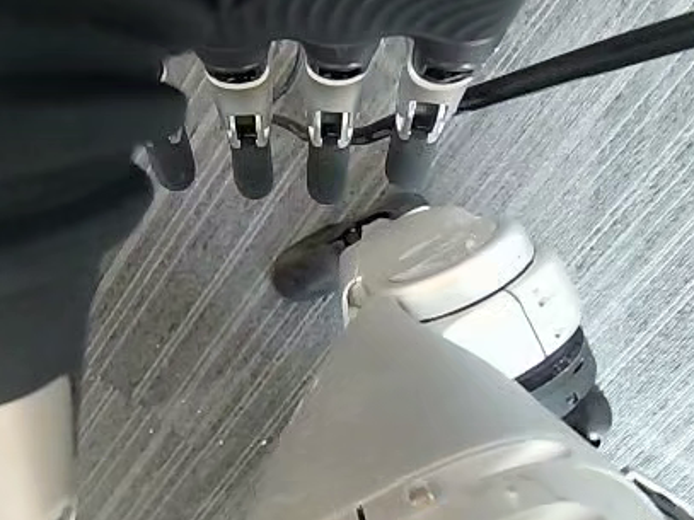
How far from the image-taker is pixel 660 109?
0.59 m

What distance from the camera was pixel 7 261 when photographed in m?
0.05

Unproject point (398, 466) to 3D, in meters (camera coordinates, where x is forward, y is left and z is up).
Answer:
(0.141, -0.013, -0.053)

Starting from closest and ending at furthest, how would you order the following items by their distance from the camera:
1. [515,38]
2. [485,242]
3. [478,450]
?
[478,450] → [485,242] → [515,38]

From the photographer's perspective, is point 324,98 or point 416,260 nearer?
point 324,98

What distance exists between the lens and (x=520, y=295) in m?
0.24

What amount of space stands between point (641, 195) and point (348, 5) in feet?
1.99

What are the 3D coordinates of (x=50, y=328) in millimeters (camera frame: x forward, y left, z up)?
(58, 34, -8)

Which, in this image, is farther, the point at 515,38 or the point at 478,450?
the point at 515,38

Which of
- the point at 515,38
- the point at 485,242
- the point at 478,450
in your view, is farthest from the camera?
the point at 515,38

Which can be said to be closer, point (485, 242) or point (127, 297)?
point (485, 242)

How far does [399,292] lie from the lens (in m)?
0.24

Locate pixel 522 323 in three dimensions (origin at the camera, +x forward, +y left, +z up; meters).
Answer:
(0.239, -0.073, -0.027)

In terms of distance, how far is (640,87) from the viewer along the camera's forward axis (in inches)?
22.96

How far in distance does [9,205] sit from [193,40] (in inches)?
1.26

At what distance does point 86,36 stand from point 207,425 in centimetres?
61.5

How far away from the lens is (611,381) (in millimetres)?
645

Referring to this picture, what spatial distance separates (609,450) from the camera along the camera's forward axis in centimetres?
66.8

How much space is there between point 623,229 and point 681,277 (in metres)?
0.08

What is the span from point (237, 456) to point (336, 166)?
516mm

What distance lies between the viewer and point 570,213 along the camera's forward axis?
614mm

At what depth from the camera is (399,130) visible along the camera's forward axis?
0.18 metres

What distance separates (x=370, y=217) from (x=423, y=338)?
1.248 feet
